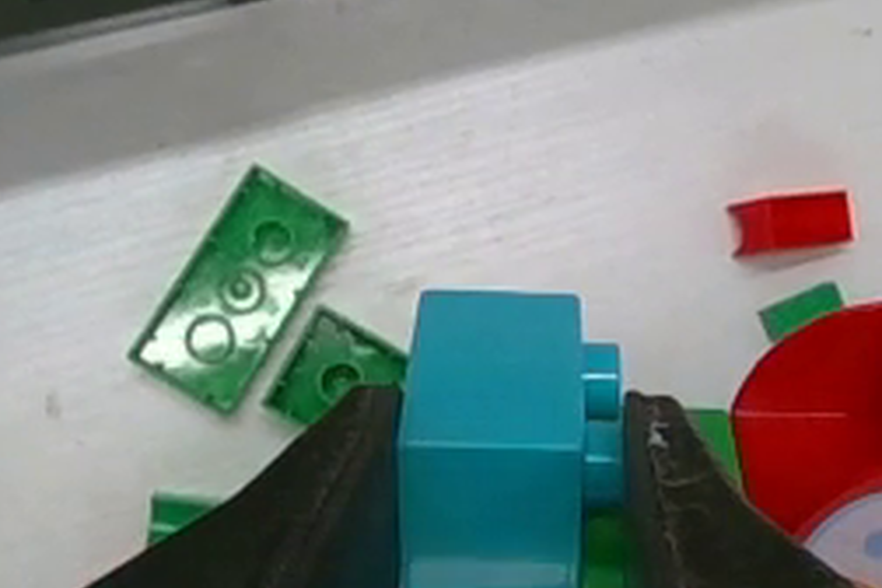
[request] Would moving the green brick at (218, 323) a bit to the right, as the camera sees it, bring it sideways closer to the teal lego at (512, 404)?
[reply] Yes.
[request] In standard pixel coordinates, does the teal lego at (512, 404) have a larger x-coordinate than the green brick at (218, 323)?
[reply] Yes.
